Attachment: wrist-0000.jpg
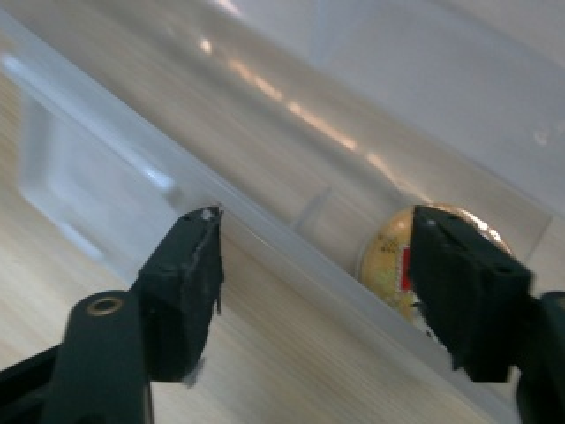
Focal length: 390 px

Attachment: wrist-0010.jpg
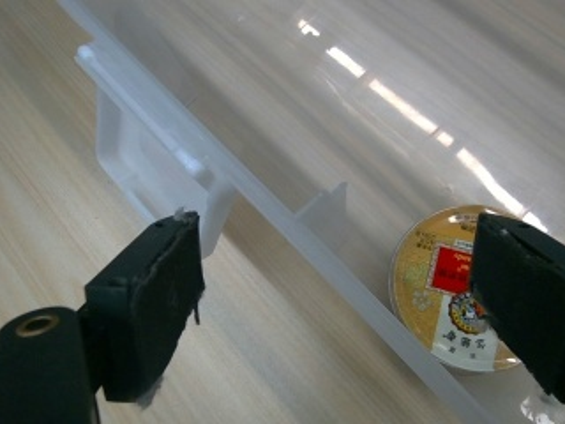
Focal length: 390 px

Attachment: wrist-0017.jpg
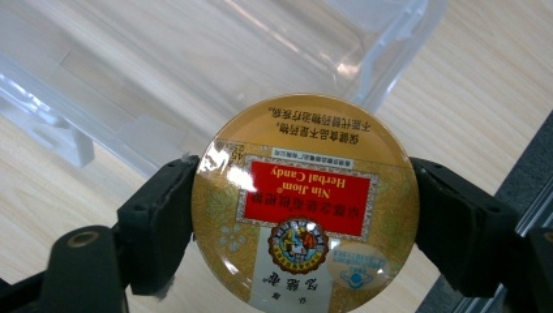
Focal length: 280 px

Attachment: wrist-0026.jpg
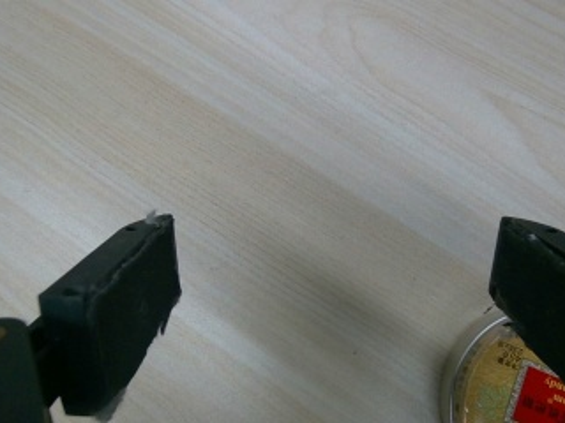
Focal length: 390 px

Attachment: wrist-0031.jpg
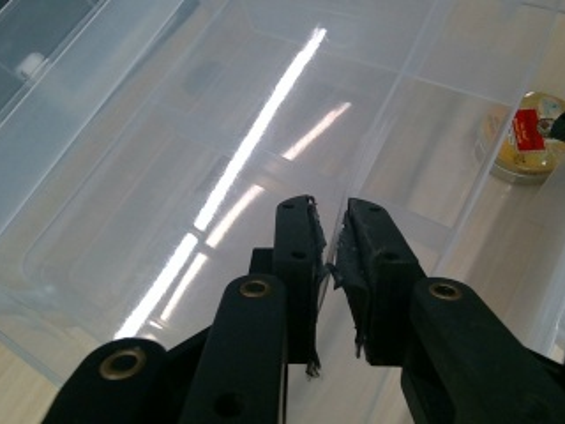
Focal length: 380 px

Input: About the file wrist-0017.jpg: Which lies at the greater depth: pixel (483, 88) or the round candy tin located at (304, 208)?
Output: Pixel (483, 88) is the more distant one.
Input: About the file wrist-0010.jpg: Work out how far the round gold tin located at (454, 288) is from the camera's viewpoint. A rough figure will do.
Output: That's 156 mm.
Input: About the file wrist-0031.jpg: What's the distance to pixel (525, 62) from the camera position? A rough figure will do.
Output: I'd estimate 332 mm.
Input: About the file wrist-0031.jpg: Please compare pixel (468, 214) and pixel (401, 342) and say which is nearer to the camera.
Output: The closer one is pixel (401, 342).
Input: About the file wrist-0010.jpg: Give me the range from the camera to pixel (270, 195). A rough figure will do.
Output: It's roughly 205 mm from the lens.
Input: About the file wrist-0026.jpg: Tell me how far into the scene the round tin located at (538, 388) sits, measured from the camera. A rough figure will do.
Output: The round tin located at (538, 388) sits about 120 mm away.
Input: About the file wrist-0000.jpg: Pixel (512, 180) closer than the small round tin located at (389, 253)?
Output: No
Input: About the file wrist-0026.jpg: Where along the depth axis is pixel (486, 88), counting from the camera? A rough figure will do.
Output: Maybe 163 mm.
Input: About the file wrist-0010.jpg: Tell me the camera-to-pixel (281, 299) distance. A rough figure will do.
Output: 195 mm, roughly.
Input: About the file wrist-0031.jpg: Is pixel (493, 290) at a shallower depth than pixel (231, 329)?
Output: No
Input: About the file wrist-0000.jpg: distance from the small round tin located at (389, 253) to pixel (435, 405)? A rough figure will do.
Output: roughly 74 mm
